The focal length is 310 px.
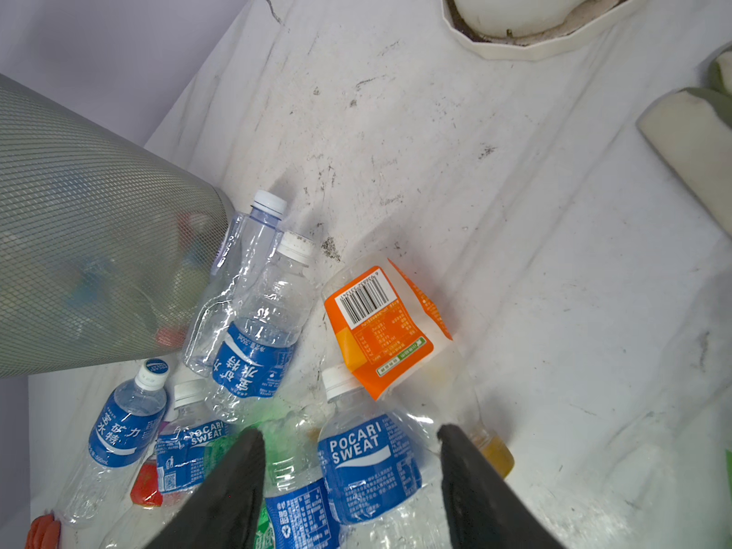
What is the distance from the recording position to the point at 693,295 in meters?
0.183

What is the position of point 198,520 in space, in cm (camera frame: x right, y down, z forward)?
(-3.3, 4.6, 6.0)

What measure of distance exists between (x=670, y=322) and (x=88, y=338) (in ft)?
1.361

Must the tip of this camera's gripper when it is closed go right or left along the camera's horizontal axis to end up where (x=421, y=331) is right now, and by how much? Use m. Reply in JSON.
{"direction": "right", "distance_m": 0.043}

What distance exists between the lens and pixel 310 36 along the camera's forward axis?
35.0 cm

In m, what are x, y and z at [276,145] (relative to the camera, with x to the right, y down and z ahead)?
(-0.107, -0.143, 0.355)

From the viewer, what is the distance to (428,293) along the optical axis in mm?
250

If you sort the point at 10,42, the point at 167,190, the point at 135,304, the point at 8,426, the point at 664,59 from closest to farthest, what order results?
the point at 664,59 → the point at 135,304 → the point at 167,190 → the point at 10,42 → the point at 8,426

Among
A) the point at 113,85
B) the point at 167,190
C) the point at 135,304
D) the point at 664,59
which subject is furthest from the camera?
the point at 113,85

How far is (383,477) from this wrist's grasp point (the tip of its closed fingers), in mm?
121

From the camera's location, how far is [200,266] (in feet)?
1.033

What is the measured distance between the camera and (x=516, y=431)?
21.2 cm

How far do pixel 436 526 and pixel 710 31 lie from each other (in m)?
0.342

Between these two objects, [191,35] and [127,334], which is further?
[191,35]

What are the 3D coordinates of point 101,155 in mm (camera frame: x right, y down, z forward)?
(-222, -94, 243)

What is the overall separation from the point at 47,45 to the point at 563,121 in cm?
60.0

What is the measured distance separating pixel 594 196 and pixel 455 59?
0.510 feet

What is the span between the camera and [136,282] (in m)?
0.269

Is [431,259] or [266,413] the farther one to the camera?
[266,413]

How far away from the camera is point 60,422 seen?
0.526 m

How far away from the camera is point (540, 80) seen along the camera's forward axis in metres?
0.232

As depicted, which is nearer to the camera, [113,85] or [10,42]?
[10,42]

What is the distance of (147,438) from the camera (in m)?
0.349

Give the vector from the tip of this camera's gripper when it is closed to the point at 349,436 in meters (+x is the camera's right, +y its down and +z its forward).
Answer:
(-0.005, 0.051, 0.107)

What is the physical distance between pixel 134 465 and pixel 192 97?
502 mm

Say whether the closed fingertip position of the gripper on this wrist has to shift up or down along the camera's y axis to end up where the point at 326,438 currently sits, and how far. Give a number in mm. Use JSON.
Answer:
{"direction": "down", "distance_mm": 56}

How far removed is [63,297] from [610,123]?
0.404m
